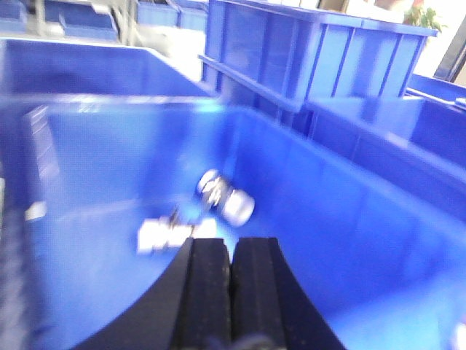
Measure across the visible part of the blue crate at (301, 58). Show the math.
True size ≈ 48.2 cm
Edges: (206, 45), (409, 74)
Apparent size = √((409 − 206)² + (74 − 45)²) = 205 px
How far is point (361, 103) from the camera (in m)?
0.733
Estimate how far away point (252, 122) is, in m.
0.574
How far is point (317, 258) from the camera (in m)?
0.455
